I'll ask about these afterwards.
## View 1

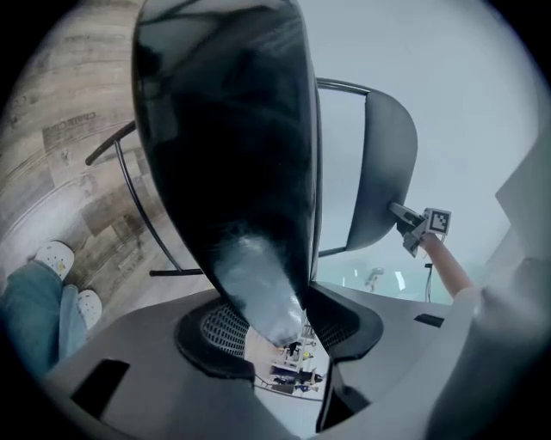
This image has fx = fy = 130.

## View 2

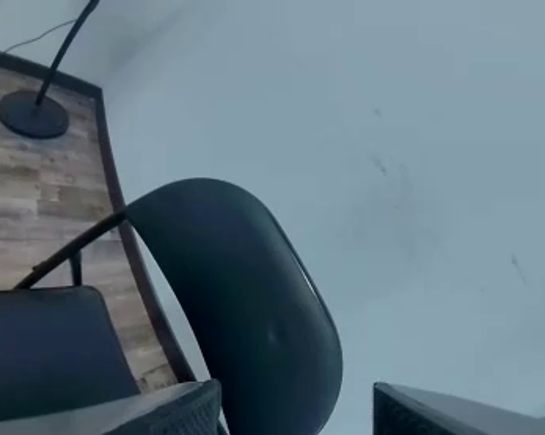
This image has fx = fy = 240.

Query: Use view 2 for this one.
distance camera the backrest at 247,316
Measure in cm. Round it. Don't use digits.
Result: Twenty-eight centimetres
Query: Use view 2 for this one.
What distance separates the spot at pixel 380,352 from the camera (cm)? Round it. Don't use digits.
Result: Forty-eight centimetres
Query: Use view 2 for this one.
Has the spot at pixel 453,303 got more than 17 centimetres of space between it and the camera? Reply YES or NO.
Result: YES
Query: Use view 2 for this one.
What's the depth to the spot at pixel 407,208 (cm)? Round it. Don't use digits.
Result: Fifty-one centimetres
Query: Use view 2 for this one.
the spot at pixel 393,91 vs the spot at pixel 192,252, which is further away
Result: The spot at pixel 393,91
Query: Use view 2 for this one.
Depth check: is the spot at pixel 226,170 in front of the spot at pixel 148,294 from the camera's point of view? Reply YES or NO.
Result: YES
